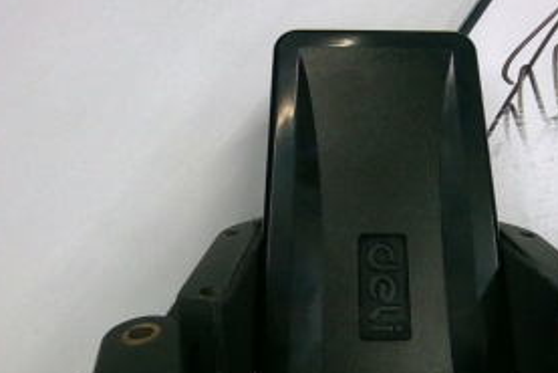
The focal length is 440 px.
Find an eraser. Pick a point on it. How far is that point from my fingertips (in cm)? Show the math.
Where the fingertips would meet: at (373, 255), depth ≈ 11.4 cm
Eraser: at (381, 236), depth ≈ 8.2 cm
Ahead = object depth − fingertip depth = 8.2 − 11.4 = -3.2 cm
Right of the fingertips ≈ -0.1 cm
Down from the fingertips ≈ -0.5 cm
Straight-line distance = √(ahead² + right² + down²) = √((-3.2)² + (-0.1)² + (-0.5)²) = 3.2 cm
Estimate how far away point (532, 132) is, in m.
0.13
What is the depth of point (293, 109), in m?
0.09
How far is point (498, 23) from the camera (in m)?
0.14
